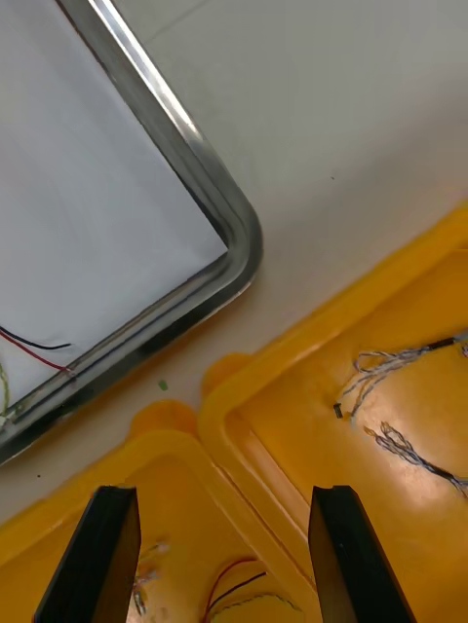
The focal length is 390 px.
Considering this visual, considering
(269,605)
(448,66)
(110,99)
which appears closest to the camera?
(110,99)

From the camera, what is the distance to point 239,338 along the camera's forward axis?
0.907 ft

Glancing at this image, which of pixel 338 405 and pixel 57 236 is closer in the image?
pixel 57 236

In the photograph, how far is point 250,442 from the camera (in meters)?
0.271

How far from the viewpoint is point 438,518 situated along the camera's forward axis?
1.024ft

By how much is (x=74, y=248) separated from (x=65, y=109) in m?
0.088

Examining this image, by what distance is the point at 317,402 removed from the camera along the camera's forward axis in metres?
0.288

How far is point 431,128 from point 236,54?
147 mm

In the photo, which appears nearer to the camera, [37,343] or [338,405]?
[37,343]

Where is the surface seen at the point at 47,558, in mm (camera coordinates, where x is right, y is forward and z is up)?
(-131, 279, -182)

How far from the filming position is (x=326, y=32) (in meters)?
0.256

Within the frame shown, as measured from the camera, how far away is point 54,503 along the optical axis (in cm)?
20.9

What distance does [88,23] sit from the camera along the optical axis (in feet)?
0.759

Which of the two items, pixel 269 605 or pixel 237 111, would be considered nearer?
pixel 237 111

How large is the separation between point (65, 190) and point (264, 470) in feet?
0.741

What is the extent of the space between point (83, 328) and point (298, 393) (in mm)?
161

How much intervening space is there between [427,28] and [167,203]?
8.56 inches

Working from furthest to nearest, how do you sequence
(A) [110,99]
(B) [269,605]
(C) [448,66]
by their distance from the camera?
(B) [269,605]
(C) [448,66]
(A) [110,99]

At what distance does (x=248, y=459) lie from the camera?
0.221 meters

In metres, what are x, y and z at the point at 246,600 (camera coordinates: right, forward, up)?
(0.016, 0.302, -0.230)

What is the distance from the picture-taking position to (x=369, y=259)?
0.280 m

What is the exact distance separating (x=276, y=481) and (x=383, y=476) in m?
0.096

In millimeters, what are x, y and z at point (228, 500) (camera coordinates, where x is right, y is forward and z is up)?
(2, 220, -109)
